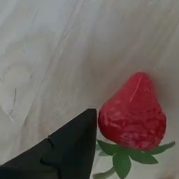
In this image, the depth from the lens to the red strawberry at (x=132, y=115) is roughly 10 cm.
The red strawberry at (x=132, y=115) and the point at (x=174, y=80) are 3 cm apart.
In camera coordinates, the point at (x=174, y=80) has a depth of 11 cm.
